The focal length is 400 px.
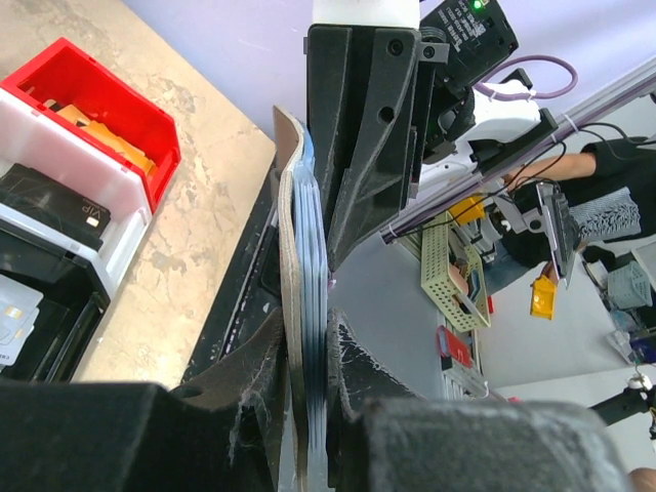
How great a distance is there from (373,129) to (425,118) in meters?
0.052

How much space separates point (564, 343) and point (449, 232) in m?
1.978

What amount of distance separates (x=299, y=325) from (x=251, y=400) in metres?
0.046

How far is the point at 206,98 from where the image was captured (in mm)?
714

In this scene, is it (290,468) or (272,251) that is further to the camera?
(272,251)

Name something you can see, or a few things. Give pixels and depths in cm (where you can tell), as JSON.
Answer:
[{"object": "black bin", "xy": [45, 282], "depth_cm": 35.9}, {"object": "black card", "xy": [51, 209], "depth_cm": 40.2}, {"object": "tan-gold card", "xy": [107, 138]}, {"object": "red plastic bin", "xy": [62, 56], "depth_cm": 43.3}, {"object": "white bin", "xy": [51, 128], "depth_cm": 38.2}, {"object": "pale grey card", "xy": [12, 318], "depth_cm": 33.6}]

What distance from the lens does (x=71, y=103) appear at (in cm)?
48.6

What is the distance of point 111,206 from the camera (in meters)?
0.450

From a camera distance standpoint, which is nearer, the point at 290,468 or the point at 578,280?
the point at 290,468

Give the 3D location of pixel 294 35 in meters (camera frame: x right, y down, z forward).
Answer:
(-0.069, -0.383, 0.709)

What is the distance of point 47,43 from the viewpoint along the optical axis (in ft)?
1.687

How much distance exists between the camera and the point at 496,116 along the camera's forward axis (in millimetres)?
424

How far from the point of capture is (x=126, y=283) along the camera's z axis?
0.448m

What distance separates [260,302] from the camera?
0.584 meters

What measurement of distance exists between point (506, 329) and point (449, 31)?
10.124 feet

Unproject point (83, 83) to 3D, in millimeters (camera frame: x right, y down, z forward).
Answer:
(-298, -198, 470)

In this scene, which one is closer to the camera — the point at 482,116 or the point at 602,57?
the point at 482,116

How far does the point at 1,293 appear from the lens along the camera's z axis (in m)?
0.338
